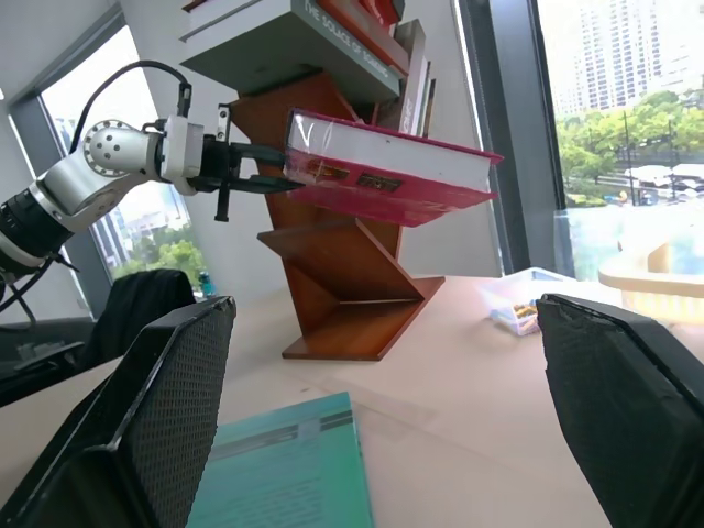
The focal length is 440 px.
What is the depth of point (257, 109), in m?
0.517
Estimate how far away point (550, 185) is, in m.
1.008
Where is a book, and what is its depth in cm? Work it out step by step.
Location: (386, 169)
Opposite edges: (285, 152), (491, 199)
Span in the image = √((491 - 285)² + (199 - 152)²) = 211 px
Physical span ≈ 17.7 cm
Distance from the camera = focal length · physical span / span in the image = 440 · 17.7 / 211 = 36.9 cm
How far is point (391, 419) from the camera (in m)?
0.394
